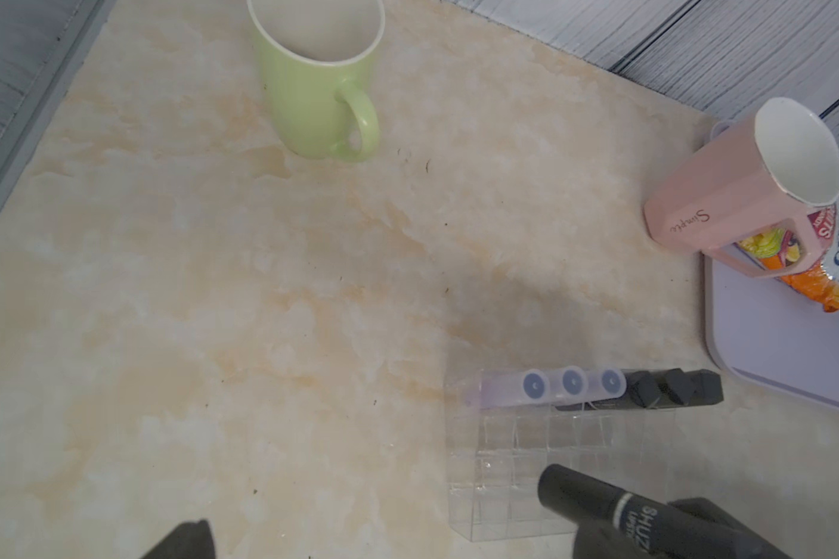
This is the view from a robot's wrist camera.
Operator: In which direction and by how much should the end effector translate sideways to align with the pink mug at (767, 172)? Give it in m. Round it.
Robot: 0.26 m right
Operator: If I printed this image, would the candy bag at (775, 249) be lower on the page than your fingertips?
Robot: no
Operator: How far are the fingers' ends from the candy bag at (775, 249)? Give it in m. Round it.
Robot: 0.45 m
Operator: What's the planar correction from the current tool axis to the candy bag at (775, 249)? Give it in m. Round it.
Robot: 0.35 m right, 0.03 m down
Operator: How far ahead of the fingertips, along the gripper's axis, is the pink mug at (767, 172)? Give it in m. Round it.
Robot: 0.22 m
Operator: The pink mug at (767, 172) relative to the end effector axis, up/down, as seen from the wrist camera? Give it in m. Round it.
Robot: 0.04 m up
